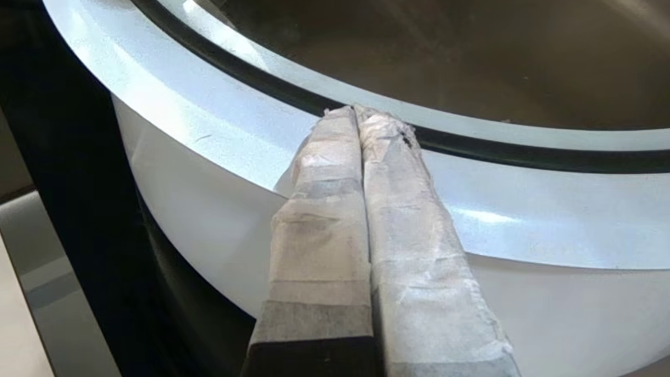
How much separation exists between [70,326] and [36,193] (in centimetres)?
7.3

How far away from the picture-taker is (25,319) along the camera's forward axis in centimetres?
22.0

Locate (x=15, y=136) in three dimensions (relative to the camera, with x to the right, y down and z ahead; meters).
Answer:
(-0.166, -0.027, 0.274)

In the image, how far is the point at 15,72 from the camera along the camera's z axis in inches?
11.92

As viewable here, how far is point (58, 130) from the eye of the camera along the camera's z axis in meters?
0.28

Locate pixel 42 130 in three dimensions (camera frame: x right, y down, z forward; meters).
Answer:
(-0.154, -0.031, 0.279)

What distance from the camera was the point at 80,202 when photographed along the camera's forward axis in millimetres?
255

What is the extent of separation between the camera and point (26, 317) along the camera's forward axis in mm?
221

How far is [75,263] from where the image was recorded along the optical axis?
9.29 inches

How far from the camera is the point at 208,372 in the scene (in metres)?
0.22

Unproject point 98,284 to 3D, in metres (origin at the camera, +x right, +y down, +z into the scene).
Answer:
(-0.101, 0.041, 0.232)

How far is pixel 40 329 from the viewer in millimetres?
218

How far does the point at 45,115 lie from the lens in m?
0.28
